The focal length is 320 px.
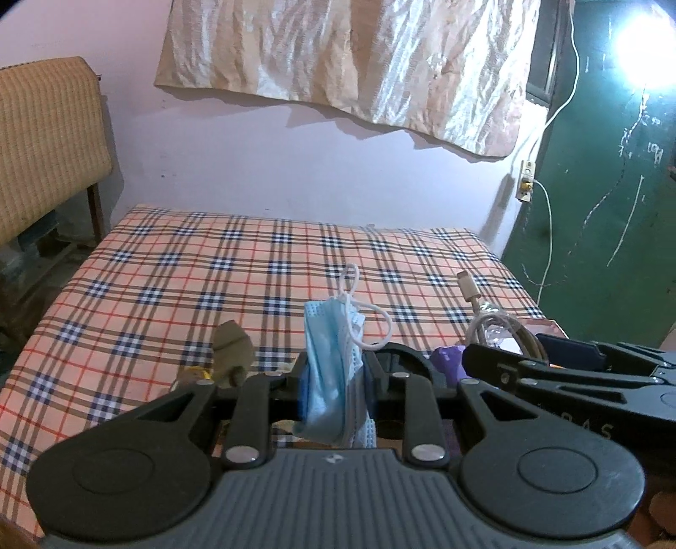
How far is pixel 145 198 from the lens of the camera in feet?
3.316

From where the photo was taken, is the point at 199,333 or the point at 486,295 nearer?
the point at 199,333

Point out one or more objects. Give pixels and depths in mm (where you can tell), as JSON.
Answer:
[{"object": "crumpled pale-blue surgical face mask", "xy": [332, 359], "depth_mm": 137}, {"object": "green door", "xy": [613, 211]}]

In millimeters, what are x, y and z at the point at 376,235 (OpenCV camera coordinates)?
(83, -114, 672)

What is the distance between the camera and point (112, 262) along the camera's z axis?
448mm

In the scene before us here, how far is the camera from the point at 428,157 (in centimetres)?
103.0

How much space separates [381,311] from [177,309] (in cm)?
29.9

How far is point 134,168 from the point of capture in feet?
3.067

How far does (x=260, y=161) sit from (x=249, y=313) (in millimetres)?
749

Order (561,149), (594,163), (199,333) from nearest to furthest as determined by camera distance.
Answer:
1. (199,333)
2. (594,163)
3. (561,149)

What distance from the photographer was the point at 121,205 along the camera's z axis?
1.007 metres

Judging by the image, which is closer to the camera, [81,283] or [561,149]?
[81,283]

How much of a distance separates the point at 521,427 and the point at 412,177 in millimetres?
1124

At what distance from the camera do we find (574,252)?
2.754 feet

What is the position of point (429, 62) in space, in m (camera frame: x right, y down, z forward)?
(0.299, -0.742, 0.811)

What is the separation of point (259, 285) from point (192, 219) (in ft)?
0.896

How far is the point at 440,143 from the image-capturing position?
3.286 ft

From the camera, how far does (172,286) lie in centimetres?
43.8
